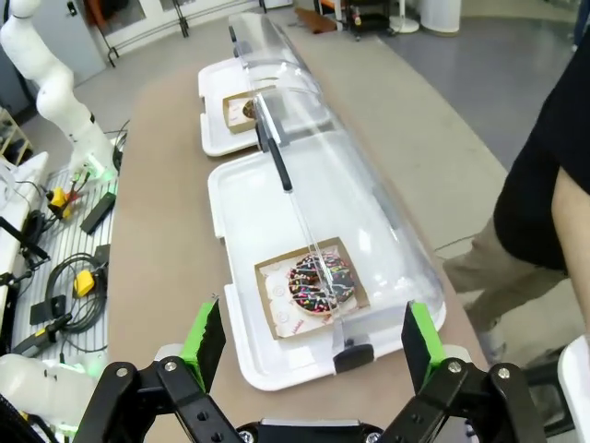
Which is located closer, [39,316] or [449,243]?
[39,316]

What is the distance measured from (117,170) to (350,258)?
0.942 metres

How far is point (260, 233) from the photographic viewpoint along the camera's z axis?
58.6 cm

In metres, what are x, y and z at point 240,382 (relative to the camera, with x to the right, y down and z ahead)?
(-0.083, 0.229, 0.457)

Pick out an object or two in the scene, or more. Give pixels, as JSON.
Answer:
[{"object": "sprinkled donut", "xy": [324, 280]}]

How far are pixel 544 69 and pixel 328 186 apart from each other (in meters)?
3.186

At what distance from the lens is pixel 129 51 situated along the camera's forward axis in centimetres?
363.0

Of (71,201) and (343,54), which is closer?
(71,201)

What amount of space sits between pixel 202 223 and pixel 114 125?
2547 millimetres

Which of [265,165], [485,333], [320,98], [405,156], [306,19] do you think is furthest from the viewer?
[306,19]

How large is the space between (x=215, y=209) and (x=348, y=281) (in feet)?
1.165

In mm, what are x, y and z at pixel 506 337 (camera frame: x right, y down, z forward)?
(938, 483, 1228)

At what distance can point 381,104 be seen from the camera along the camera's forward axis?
2.127m

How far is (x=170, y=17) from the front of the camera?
3.478m

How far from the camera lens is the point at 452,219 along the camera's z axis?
155.7 centimetres

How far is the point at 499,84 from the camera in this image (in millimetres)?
2115

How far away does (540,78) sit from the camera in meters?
2.115

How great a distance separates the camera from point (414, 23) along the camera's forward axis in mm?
2760
